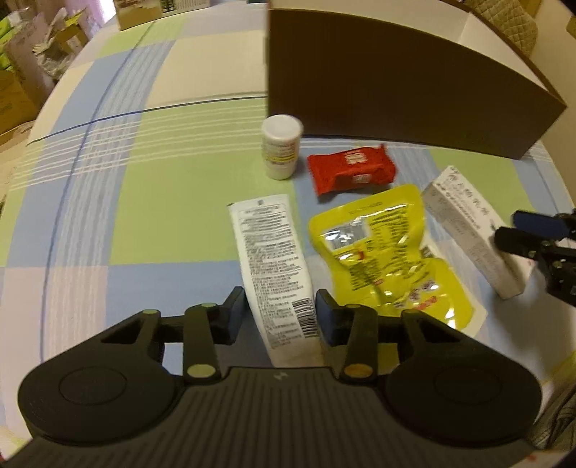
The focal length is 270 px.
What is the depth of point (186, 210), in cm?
19.6
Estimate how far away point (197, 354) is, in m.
0.07
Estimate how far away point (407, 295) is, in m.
0.14
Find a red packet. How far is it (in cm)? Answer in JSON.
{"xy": [356, 168], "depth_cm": 18.7}
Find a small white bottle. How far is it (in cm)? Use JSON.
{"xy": [280, 130], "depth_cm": 17.3}
